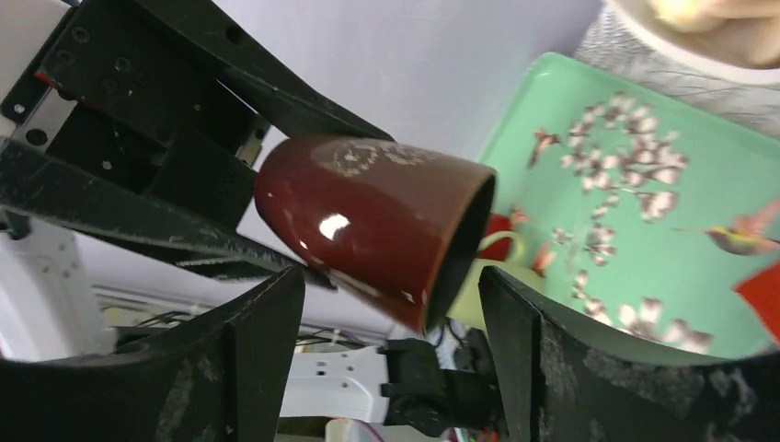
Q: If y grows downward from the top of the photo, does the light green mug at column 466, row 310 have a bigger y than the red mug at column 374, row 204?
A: yes
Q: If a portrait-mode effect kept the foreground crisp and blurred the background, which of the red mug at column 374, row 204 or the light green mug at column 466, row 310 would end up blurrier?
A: the light green mug
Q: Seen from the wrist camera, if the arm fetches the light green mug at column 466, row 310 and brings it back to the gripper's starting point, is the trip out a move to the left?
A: no
